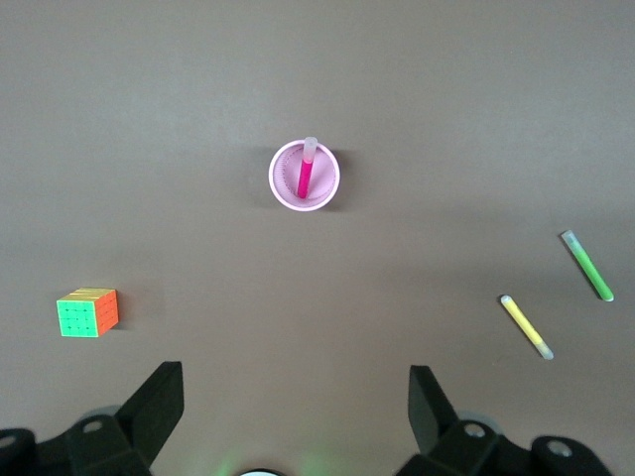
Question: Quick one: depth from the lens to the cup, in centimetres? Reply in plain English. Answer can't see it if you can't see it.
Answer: 55.0 cm or so.

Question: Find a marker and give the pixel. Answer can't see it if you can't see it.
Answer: [305, 175]

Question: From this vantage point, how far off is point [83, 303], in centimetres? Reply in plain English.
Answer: Somewhere near 58.2 cm.

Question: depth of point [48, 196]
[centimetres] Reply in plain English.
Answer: It's roughly 60.6 cm from the lens.

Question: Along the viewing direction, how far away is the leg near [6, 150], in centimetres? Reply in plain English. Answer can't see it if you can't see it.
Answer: can't see it

